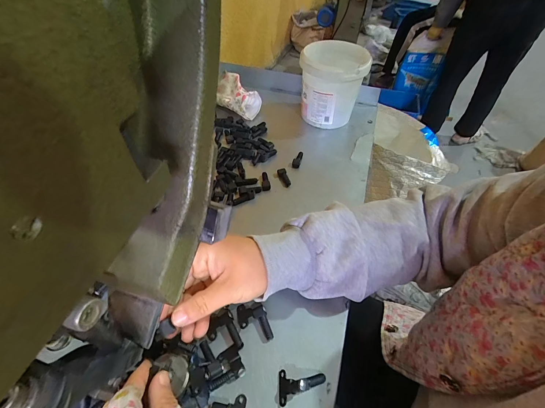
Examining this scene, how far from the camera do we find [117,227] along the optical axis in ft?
0.30

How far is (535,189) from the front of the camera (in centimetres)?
23.3

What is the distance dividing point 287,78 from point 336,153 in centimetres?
24.2

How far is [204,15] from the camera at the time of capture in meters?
0.11

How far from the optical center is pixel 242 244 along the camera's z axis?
0.26 m

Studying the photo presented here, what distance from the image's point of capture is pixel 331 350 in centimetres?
28.8

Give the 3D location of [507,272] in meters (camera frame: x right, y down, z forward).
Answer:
(0.186, 0.054, 0.216)

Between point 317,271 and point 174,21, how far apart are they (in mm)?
227

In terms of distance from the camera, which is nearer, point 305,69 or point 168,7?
point 168,7

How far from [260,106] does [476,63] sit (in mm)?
1531

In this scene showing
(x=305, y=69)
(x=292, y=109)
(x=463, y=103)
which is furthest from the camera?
(x=463, y=103)

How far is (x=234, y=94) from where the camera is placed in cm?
56.2

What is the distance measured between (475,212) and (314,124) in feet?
1.12

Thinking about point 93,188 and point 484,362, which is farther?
point 484,362

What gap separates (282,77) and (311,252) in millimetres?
484

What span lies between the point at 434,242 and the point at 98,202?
317mm

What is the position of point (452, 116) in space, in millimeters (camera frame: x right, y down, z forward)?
(1259, -612, 1912)

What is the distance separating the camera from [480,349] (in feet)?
0.71

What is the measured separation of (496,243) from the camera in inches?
9.97

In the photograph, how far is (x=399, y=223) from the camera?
0.976 feet

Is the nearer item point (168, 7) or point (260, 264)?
point (168, 7)

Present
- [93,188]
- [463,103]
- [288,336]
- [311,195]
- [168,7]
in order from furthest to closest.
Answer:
[463,103]
[311,195]
[288,336]
[168,7]
[93,188]

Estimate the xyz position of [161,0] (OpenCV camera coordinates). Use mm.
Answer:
(-46, -84, 113)
